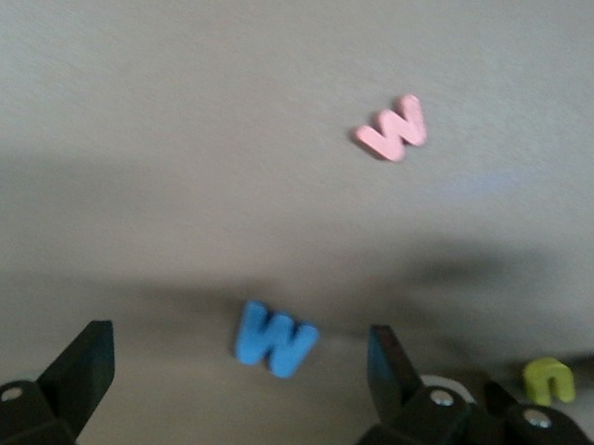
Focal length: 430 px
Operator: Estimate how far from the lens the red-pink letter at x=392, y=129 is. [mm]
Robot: Its depth is about 217 millimeters.
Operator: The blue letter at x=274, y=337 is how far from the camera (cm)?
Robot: It's roughly 22.0 centimeters from the lens.
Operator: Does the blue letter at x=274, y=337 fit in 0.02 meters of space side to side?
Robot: No.
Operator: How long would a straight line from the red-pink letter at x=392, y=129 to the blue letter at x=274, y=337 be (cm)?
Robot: Around 12.1 centimeters.
